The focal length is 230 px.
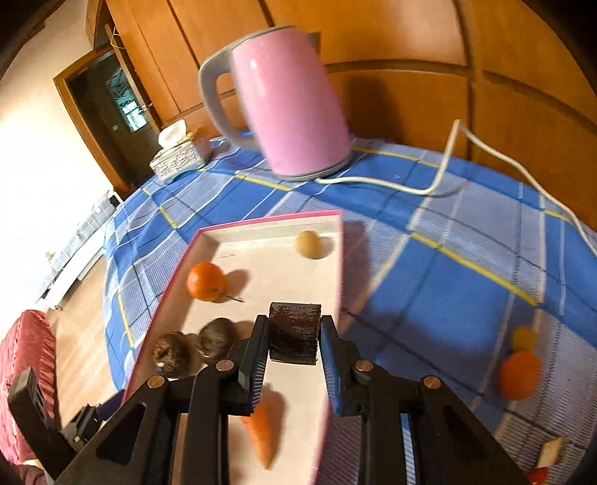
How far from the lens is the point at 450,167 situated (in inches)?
10.56

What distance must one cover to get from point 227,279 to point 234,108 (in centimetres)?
65.2

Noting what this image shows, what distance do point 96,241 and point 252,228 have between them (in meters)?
2.469

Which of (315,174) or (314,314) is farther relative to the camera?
(315,174)

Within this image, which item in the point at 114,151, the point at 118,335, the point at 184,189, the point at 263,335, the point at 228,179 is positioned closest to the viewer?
the point at 263,335

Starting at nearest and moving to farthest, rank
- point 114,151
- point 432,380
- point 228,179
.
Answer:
point 432,380
point 228,179
point 114,151

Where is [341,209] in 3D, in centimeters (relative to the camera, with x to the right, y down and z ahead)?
(5.8, -6.2, 27.1)

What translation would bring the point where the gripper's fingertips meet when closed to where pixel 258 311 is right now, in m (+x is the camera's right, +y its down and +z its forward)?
(-0.035, 0.012, 0.084)

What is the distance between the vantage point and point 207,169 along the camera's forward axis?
0.543 meters

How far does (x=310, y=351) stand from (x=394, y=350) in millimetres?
87

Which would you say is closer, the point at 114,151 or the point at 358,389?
the point at 358,389

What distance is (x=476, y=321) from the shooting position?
14.6cm

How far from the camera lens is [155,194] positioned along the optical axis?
23.28 inches

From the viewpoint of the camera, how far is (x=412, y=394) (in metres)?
0.063

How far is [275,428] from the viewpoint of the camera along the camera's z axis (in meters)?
0.138

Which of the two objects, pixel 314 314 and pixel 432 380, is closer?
pixel 432 380

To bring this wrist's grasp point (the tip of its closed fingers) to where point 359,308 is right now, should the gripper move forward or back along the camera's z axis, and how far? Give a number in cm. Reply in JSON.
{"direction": "forward", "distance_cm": 5.9}

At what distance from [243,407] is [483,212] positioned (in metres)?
0.309

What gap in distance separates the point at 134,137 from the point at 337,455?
4.715 m

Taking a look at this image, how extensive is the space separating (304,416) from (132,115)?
191.03 inches

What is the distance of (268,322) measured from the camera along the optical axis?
0.370 feet

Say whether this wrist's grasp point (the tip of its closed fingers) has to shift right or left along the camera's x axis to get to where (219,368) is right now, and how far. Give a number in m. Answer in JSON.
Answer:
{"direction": "left", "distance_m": 0.028}

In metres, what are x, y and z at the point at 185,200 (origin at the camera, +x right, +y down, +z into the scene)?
(-0.248, -0.138, 0.469)

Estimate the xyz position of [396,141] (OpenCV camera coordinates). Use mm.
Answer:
(196, -226, 363)

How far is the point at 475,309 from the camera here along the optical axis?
152mm

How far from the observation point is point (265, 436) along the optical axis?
0.126 meters

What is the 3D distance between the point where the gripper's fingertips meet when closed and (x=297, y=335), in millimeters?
17
